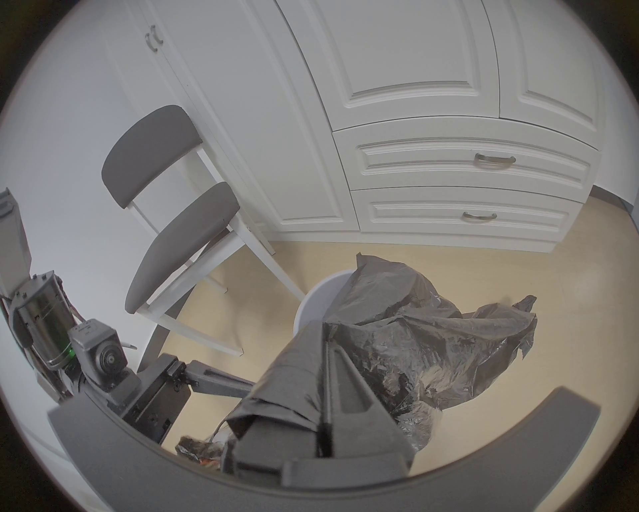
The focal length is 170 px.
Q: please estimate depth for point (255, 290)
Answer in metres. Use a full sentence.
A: The camera is separated from point (255, 290) by 0.751 m.
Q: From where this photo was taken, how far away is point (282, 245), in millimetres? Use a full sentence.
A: Looking through the camera, point (282, 245) is about 888 mm away.
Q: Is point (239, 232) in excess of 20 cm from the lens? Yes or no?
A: yes
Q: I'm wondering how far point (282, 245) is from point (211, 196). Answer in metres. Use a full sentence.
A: Taking depth into account, point (211, 196) and point (282, 245) are 0.483 m apart.
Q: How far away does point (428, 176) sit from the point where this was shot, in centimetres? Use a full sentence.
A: In this image, the depth of point (428, 176) is roughly 38.0 cm.
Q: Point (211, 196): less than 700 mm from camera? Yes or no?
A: yes
